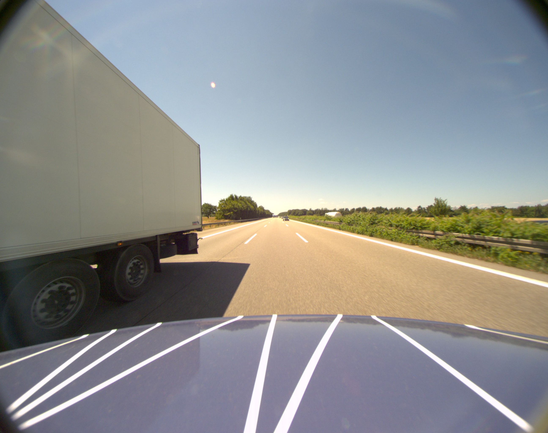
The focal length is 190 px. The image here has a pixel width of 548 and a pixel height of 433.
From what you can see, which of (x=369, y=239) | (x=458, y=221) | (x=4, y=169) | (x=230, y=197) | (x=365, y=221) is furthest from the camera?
(x=230, y=197)

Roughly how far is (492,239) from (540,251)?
1257 millimetres

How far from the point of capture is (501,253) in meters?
5.72

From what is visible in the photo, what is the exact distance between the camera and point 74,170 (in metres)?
2.51

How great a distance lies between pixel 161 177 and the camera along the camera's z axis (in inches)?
174

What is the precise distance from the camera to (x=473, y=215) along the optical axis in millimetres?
7575

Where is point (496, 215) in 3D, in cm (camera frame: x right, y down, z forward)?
(880, -14, 766)

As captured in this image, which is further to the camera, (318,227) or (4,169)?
(318,227)

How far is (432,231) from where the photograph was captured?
869 cm

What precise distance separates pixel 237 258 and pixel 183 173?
3776 mm

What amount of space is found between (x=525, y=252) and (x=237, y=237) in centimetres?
1390

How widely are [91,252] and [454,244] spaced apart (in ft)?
34.2

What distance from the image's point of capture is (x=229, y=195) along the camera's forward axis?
61339 millimetres

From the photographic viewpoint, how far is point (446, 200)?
35.3 meters

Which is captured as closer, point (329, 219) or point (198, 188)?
point (198, 188)

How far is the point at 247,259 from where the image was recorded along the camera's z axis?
24.4 ft

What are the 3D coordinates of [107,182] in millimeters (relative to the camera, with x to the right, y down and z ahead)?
(-2610, -554, 2995)

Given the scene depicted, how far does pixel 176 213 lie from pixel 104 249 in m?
2.25

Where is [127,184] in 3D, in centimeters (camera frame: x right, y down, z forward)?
(-261, -61, 340)

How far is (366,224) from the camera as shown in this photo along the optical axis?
14890mm

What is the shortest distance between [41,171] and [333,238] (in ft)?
42.8

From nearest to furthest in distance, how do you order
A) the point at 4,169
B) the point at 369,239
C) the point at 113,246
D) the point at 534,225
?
the point at 4,169 → the point at 113,246 → the point at 534,225 → the point at 369,239

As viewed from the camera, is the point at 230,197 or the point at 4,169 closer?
the point at 4,169
